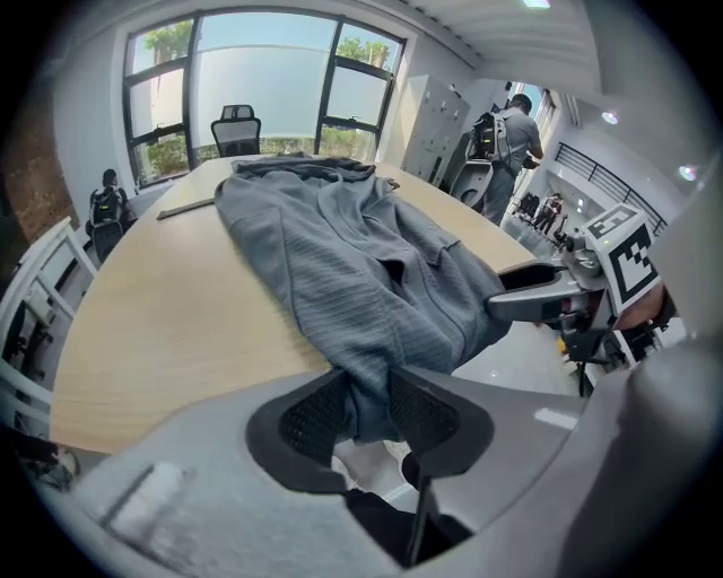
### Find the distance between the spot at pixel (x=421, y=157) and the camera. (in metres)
The camera is 1.863 metres from the spot at pixel (x=421, y=157).

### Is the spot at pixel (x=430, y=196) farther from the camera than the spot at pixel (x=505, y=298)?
yes

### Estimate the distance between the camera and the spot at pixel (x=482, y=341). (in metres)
Depth: 0.154 metres.

